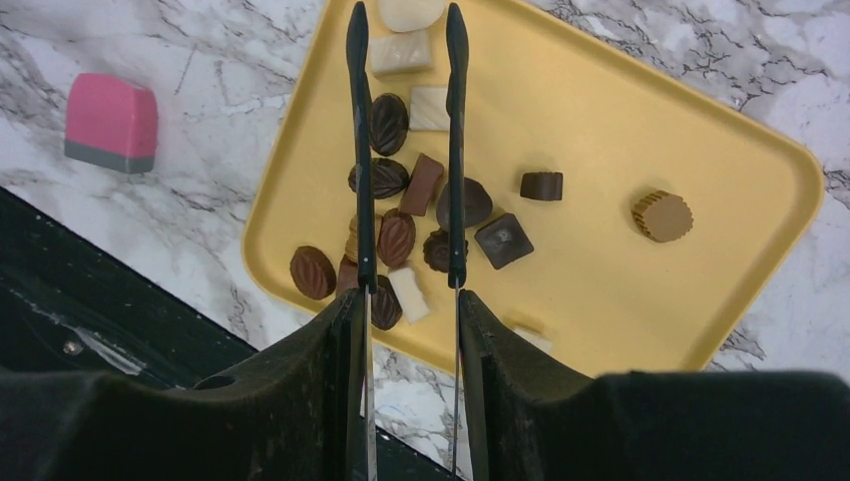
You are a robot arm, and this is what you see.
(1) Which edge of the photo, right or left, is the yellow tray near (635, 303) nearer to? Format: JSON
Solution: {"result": "right"}
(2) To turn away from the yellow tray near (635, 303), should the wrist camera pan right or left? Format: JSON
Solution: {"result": "left"}
